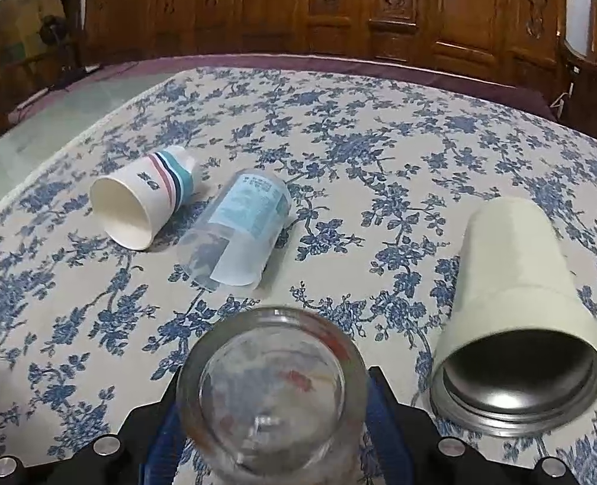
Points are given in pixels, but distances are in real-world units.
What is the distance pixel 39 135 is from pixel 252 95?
42.8 cm

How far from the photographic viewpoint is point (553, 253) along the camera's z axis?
15.9 cm

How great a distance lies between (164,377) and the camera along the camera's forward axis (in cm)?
19.7

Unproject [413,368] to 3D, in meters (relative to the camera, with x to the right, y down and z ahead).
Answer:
(0.069, 0.073, 0.199)

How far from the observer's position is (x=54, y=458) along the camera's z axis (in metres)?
0.15

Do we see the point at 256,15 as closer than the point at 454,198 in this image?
No

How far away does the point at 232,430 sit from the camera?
0.270 feet

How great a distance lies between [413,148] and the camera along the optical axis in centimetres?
39.5

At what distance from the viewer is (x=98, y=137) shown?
1.580 feet

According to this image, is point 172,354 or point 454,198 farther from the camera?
point 454,198

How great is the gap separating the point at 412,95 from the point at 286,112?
0.22 metres

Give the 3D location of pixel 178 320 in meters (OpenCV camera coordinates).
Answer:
(-0.080, 0.051, 0.230)

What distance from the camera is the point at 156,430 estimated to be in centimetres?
7.7

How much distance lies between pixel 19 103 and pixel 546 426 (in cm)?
187.5

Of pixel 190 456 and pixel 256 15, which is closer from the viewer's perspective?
pixel 190 456

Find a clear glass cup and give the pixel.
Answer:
(275, 400)

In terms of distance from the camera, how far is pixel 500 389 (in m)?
0.17

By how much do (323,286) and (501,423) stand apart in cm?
14.7
